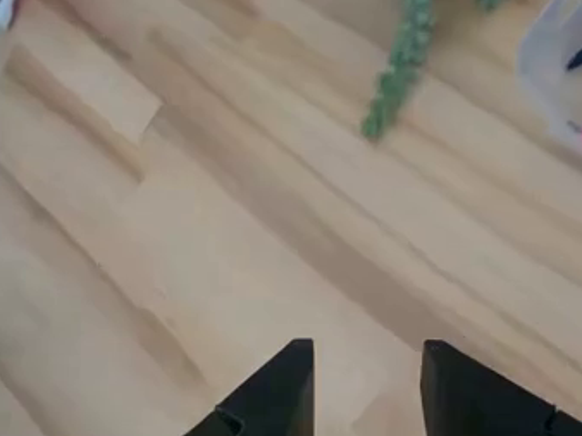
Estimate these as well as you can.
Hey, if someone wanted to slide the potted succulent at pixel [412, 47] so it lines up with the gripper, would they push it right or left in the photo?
Left.
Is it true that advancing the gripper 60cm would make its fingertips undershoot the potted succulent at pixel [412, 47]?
No.
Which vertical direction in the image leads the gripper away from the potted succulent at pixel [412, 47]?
Down.
